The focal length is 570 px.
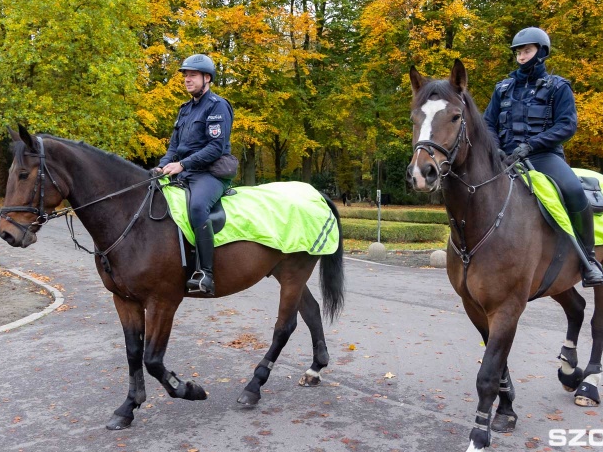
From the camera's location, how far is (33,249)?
1581 cm

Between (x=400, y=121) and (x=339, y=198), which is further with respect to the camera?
(x=339, y=198)

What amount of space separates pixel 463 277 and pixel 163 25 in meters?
27.7

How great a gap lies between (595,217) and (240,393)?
3733 millimetres

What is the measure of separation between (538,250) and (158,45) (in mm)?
25343

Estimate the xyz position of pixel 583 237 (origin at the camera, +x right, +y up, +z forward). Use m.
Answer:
(2.43, -0.09, 5.21)

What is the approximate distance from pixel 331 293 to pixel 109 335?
11.0ft

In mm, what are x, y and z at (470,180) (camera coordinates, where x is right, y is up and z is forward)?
(1279, 352, 4474)

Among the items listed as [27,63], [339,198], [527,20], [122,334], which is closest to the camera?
[122,334]

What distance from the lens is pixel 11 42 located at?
24.3m

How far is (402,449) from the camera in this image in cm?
451

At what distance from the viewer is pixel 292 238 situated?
5.63 metres

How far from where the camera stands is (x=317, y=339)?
20.0 feet

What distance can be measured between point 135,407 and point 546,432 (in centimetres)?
348

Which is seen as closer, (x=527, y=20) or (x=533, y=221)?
(x=533, y=221)

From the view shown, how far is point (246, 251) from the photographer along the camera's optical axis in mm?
5370

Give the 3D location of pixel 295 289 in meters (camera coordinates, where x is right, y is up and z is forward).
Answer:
(-0.07, -0.64, 5.78)

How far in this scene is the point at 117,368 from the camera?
6.35 meters

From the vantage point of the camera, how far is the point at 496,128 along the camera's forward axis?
5.57 meters

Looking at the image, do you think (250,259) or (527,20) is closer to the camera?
(250,259)

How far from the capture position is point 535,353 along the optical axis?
7256 mm

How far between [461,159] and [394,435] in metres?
2.29

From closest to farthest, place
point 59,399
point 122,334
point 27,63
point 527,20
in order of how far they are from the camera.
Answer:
point 59,399
point 122,334
point 27,63
point 527,20
